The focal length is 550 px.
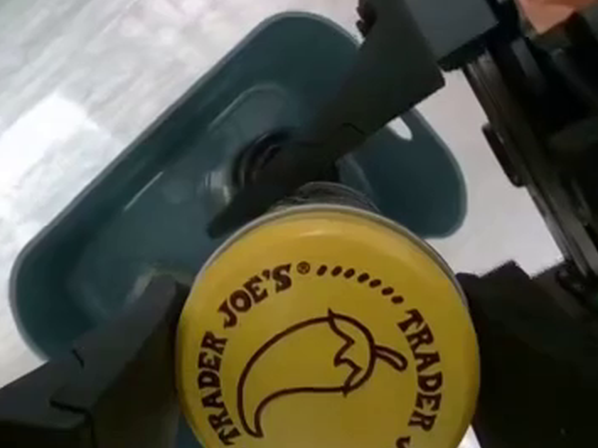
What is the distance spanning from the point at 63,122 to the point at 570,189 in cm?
26.1

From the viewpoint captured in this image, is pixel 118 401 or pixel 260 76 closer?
pixel 118 401

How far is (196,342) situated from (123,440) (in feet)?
0.06

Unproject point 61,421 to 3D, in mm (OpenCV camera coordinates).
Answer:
(-24, 20, 54)

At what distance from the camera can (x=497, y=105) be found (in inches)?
5.44

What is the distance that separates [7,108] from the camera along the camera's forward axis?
0.29 m

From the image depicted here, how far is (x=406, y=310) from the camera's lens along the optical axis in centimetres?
8.0

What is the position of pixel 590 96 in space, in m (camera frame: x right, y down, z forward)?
(0.065, -0.028, 0.124)

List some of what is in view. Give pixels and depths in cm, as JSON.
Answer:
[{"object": "yellow-lidded jar", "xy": [324, 362], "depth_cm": 8.1}, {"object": "dark-blue bin", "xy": [117, 263], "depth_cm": 30.1}]

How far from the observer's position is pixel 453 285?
82 millimetres

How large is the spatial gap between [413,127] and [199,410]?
0.23 metres

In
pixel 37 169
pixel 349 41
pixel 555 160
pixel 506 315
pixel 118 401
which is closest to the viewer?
pixel 118 401

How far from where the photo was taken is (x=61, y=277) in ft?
0.90

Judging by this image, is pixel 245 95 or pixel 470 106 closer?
pixel 245 95

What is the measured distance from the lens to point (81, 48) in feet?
0.97

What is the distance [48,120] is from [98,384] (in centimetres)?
26.9

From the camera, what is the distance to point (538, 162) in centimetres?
13.8

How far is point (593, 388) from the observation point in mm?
65
